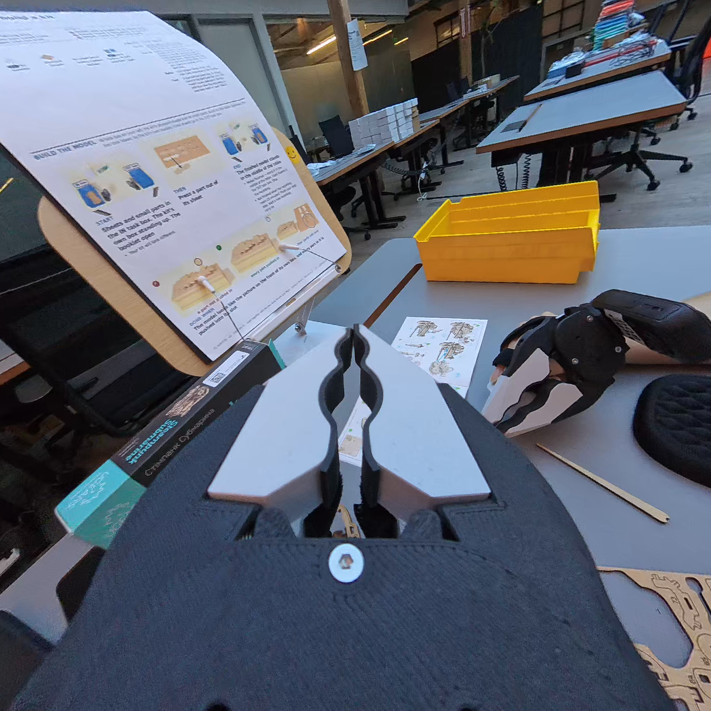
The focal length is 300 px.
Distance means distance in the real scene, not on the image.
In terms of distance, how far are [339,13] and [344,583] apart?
5.239 m

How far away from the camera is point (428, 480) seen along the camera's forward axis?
0.220 ft

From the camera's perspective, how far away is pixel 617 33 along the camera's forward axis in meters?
4.290

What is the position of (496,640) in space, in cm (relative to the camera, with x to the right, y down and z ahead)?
(2.0, 4.0, 4.2)

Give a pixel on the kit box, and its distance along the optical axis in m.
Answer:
(173, 423), 0.239 m

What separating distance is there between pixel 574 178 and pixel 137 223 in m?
3.043

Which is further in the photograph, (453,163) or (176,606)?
(453,163)

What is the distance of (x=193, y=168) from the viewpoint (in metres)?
0.356

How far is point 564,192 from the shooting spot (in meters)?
0.584

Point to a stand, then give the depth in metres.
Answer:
[83,256], 0.289 metres

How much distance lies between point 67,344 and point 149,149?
980mm

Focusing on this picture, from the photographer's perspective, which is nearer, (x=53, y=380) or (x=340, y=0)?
(x=53, y=380)

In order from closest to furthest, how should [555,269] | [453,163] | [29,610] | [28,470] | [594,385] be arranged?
[594,385] → [29,610] → [555,269] → [28,470] → [453,163]

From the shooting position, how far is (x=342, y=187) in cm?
234.6

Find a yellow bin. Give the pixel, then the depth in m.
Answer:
[507,238], 0.497 m

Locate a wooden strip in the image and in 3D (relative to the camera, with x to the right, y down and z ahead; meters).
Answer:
(604, 484), at (0.228, 0.119, 0.274)

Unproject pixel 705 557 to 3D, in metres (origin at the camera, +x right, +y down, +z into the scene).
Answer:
(0.263, 0.152, 0.224)

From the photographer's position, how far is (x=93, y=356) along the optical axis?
104.5 cm

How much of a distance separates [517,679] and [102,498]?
0.256 meters

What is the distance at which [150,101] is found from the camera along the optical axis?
33.6 centimetres

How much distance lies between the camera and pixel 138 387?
115.8 cm

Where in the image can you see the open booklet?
(442, 346)
